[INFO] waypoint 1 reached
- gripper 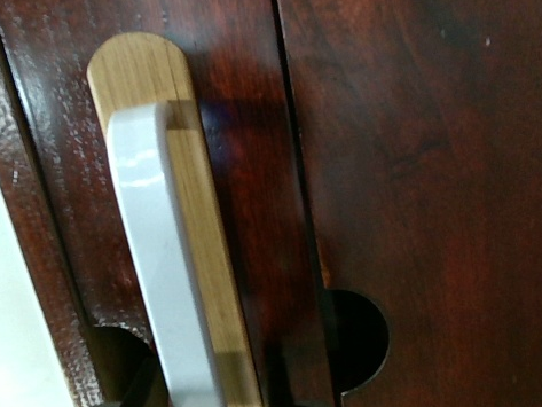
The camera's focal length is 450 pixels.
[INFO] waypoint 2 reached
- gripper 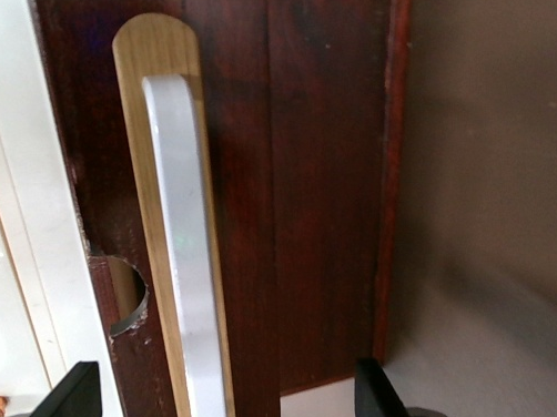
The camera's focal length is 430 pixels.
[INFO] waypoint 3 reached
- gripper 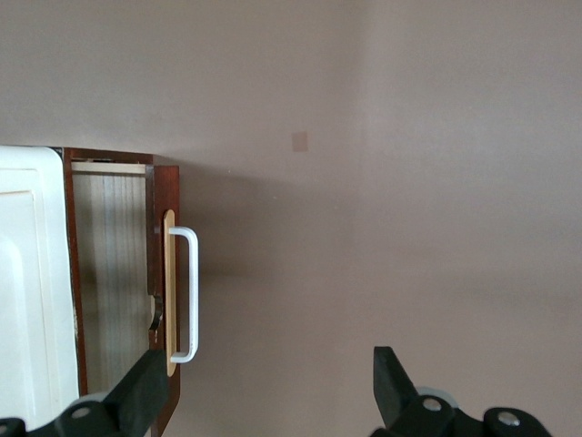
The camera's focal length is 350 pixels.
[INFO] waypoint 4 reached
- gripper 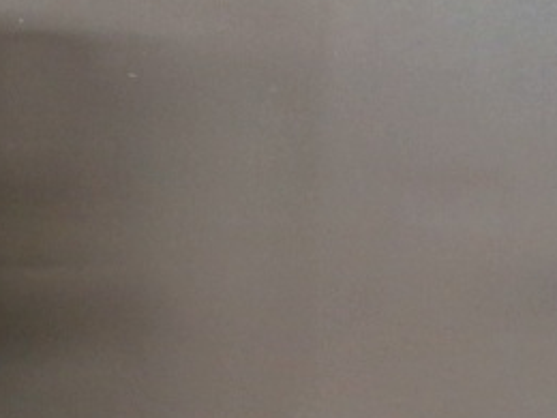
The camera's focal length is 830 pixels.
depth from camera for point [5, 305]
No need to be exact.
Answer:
around 23 in
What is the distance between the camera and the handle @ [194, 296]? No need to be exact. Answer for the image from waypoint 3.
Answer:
around 17 in
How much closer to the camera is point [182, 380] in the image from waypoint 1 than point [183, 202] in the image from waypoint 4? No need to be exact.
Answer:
18 in
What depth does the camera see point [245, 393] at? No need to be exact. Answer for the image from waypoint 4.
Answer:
around 24 in
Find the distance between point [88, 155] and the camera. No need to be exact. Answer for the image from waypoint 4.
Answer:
around 22 in
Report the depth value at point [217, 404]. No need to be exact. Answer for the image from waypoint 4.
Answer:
around 24 in
